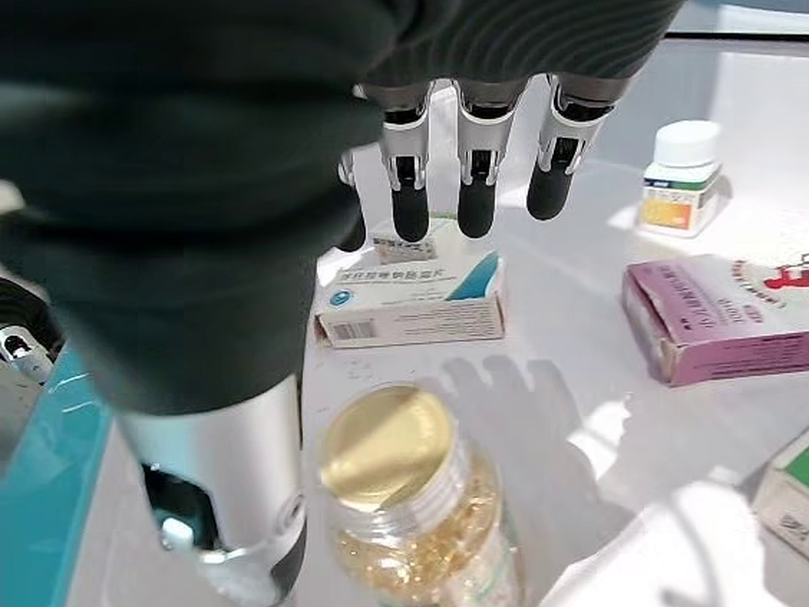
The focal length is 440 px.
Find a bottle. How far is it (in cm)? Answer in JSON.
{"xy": [680, 180], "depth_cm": 30.6}
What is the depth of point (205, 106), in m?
0.04
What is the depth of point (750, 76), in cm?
29.8
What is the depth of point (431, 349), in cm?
27.7
